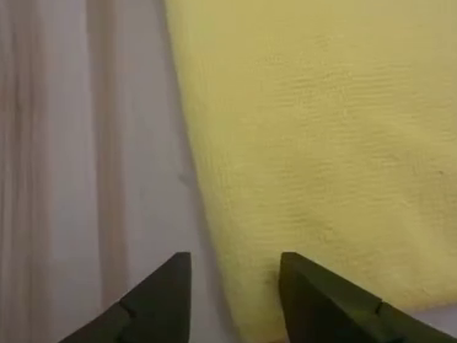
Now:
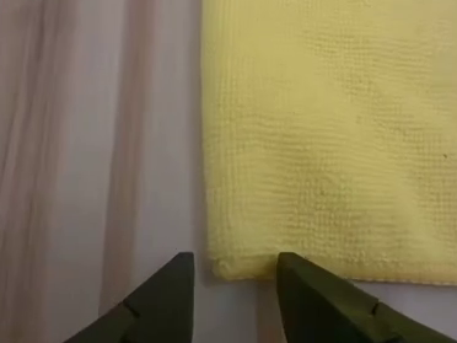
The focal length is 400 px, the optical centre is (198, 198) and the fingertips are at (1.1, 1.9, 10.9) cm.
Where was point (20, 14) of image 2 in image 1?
out of view
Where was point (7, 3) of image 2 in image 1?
out of view
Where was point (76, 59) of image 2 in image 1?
[53, 132]
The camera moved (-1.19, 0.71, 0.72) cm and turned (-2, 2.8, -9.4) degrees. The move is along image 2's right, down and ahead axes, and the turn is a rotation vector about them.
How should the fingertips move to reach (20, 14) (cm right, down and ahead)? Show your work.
In image 1: out of view, so can't triangulate
Estimated depth ≈ 13.1 cm
Right of the camera = (x - centre x) * depth / focal length = (20 - 198) * 13.1 / 400 = -5.8 cm
Down from the camera = (y - centre y) * depth / focal length = (14 - 198) * 13.1 / 400 = -6.0 cm
Offset = (right, down, depth) - fingertips = (-5.8, -6.0, 13.1) - (1.1, 1.9, 10.9) = (-6.9, -7.9, 2.2) cm
Between the fingers? no
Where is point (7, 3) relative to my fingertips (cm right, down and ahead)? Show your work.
In image 1: out of view, so can't triangulate
Estimated depth ≈ 13.2 cm
Right of the camera = (x - centre x) * depth / focal length = (7 - 198) * 13.2 / 400 = -6.3 cm
Down from the camera = (y - centre y) * depth / focal length = (3 - 198) * 13.2 / 400 = -6.4 cm
Offset = (right, down, depth) - fingertips = (-6.3, -6.4, 13.2) - (1.1, 1.9, 10.9) = (-7.4, -8.3, 2.3) cm
Between the fingers? no
